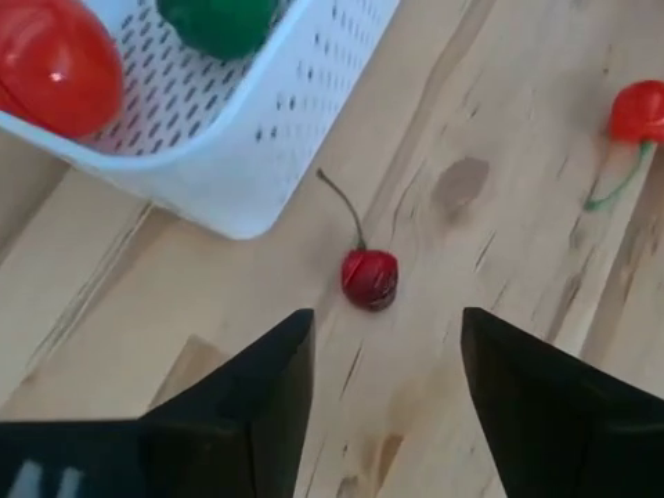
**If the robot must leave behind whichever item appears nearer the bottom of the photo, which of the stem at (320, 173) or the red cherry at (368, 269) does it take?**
the stem

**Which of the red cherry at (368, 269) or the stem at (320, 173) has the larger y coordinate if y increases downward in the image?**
the red cherry

